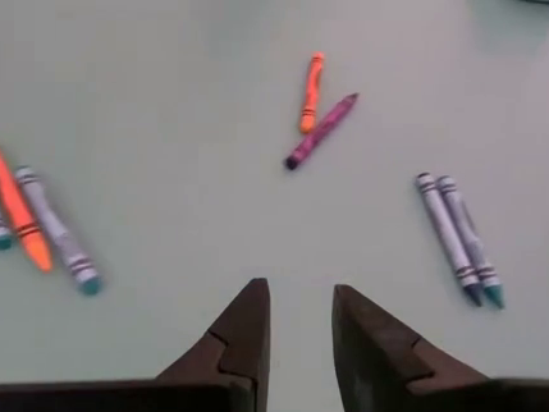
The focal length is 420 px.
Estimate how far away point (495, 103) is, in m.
0.33
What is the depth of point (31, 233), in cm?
20.1
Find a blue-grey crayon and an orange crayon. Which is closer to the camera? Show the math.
Blue-grey crayon: at (426, 183), depth ≈ 26.3 cm
Orange crayon: at (24, 225), depth ≈ 20.2 cm
Depths: 20.2 < 26.3
Answer: orange crayon
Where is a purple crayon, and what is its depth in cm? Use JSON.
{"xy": [329, 122], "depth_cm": 27.7}
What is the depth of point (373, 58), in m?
0.33
